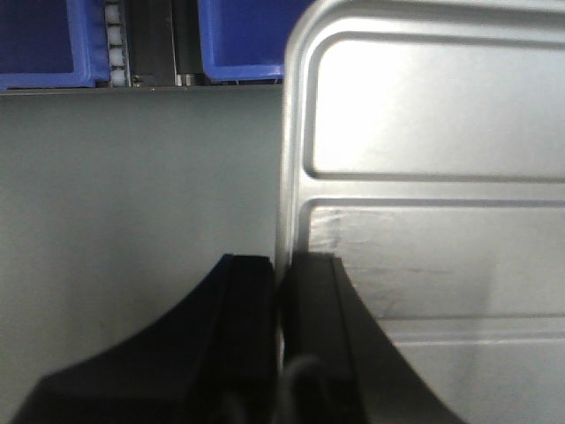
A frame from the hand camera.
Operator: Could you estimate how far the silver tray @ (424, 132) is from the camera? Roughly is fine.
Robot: 5 inches.
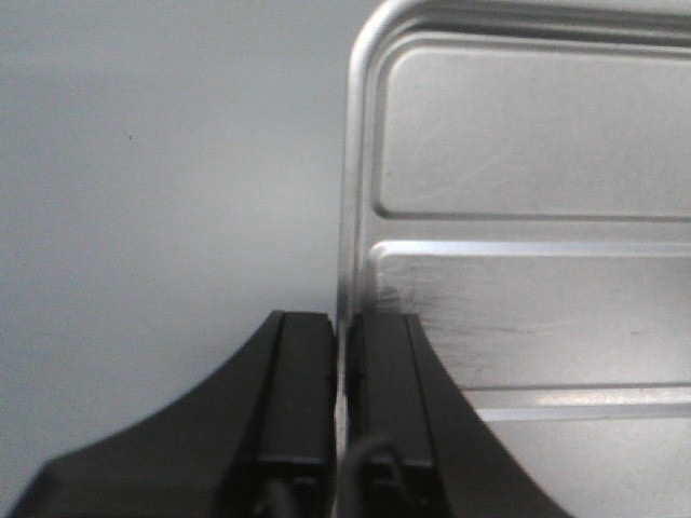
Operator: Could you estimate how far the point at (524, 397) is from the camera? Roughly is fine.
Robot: 6 inches.
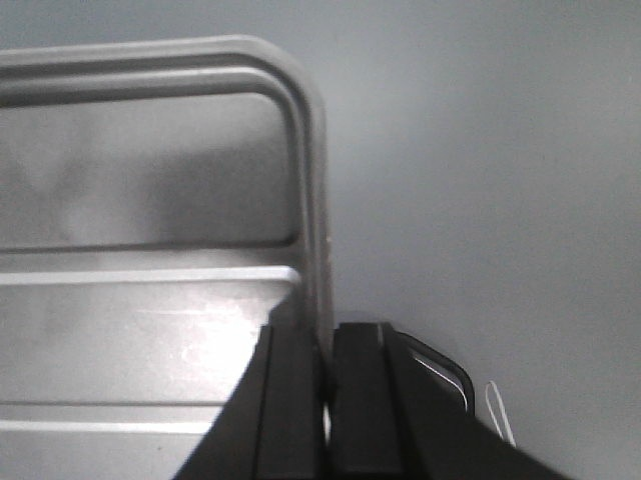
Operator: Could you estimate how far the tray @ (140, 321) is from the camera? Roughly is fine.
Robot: 5 inches.
